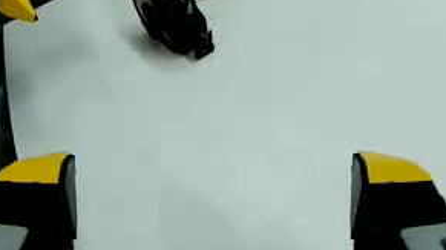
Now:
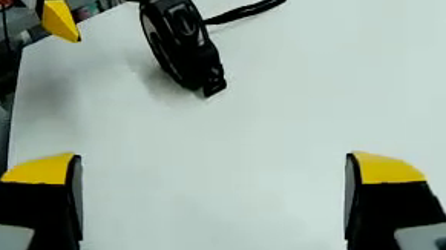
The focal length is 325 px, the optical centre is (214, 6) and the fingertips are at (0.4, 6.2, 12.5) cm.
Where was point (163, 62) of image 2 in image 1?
[153, 30]
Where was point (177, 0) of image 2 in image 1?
out of view
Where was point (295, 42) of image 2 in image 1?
[271, 10]
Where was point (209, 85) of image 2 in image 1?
[199, 49]
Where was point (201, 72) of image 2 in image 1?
[191, 38]
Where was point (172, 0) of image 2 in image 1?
out of view
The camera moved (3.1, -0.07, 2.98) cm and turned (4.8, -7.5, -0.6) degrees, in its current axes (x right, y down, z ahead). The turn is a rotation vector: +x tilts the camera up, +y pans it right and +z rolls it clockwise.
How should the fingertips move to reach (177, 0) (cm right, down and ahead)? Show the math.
Same point in image 1: out of view, so can't triangulate
Depth by eye ≈ 29.8 cm
Right of the camera = (x - centre x) × depth / focal length = (177 - 214) × 29.8 / 325 = -3.4 cm
Down from the camera = (y - centre y) × depth / focal length = (0 - 6) × 29.8 / 325 = -0.6 cm
Offset = (right, down, depth) - fingertips = (-3.4, -0.6, 29.8) - (0.4, 6.2, 12.5) = (-3.8, -6.8, 17.3) cm
Would closing now pinch that exact spot? no
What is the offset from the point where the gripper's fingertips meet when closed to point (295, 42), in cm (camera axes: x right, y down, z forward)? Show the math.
Same point in image 1: (271, 10)
Lens distortion: small
With the camera's turn undone = (271, 10) rotated by (-4.8, 7.5, 0.6) degrees = (316, 39)
Disparity in x = 316 - 295 = 21 px
Pixels from centre = 316 - 214 = 102 px
Depth = (focal length × move right - pixels from centre × move ahead) / disparity = (325 × 3.1 - 102 × 2.98) / 21 = (1007.5 - 303.96) / 21 = 703.54 / 21 = 33.5 cm
Right of the camera = (x - centre x) × depth / focal length = (295 - 214) × 33.5 / 325 = 8.3 cm
Down from the camera = (y - centre y) × depth / focal length = (42 - 6) × 33.5 / 325 = 3.7 cm
Offset = (right, down, depth) - fingertips = (8.3, 3.7, 33.5) - (0.4, 6.2, 12.5) = (7.9, -2.5, 21.0) cm
Would closing now pinch that exact spot? no
